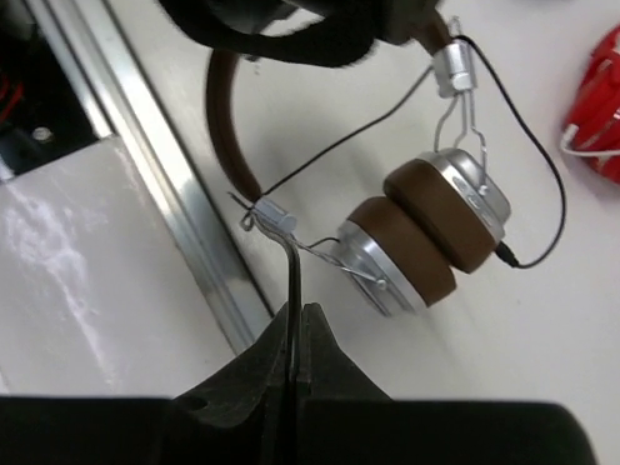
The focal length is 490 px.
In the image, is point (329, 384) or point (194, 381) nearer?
point (329, 384)

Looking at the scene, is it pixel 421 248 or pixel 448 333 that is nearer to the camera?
pixel 421 248

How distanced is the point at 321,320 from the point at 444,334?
1.052 ft

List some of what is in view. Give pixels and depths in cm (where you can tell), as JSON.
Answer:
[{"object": "headphones", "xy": [435, 236], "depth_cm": 27.1}, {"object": "aluminium rail", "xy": [161, 166], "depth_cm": 39.7}, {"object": "thin dark cable", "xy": [544, 154]}, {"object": "ear cups", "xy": [410, 254], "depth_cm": 27.1}]

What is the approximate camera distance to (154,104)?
1.321ft

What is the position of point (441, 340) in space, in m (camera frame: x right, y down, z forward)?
(0.113, 0.093, 0.414)

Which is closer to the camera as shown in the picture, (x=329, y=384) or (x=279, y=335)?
(x=329, y=384)

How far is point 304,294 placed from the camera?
39.9cm

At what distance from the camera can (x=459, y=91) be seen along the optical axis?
10.84 inches

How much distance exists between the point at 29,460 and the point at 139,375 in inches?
14.08

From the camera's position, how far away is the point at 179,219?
15.50 inches

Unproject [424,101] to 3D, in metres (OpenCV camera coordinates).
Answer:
(0.104, -0.118, 0.447)

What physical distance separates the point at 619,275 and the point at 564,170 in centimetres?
11.3

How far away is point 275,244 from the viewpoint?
0.401 meters

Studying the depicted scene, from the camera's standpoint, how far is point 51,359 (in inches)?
13.81

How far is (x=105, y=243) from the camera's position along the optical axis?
1.221ft

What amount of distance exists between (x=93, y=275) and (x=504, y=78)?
1.325 ft

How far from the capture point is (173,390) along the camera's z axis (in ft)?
1.188
